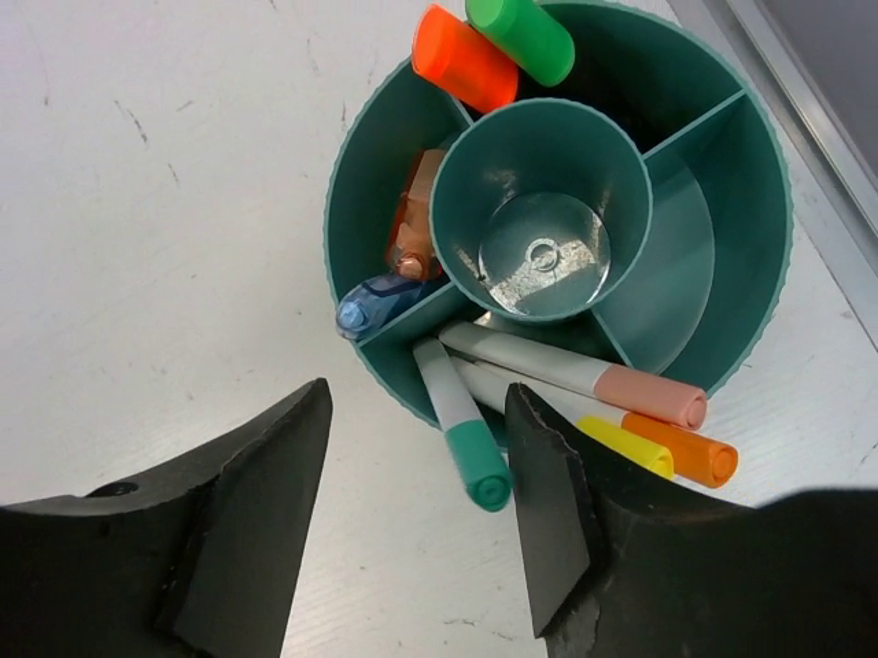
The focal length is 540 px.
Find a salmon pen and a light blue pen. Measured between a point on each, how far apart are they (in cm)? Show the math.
Salmon pen: at (650, 392), depth ≈ 14.6 cm
Light blue pen: at (373, 306), depth ≈ 17.1 cm
Difference across the image ≈ 8.2 cm
Depth difference = 17.1 − 14.6 = 2.5 cm
Total distance = √(difference across the image² + depth difference²) = √(8.2² + 2.5²) = 8.6 cm
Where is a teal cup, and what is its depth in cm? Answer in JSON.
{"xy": [746, 165], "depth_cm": 17.6}
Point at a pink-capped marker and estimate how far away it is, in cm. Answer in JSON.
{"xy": [604, 381], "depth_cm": 15.6}
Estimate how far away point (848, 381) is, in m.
0.238
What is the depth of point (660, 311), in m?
0.231
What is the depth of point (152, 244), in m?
0.310
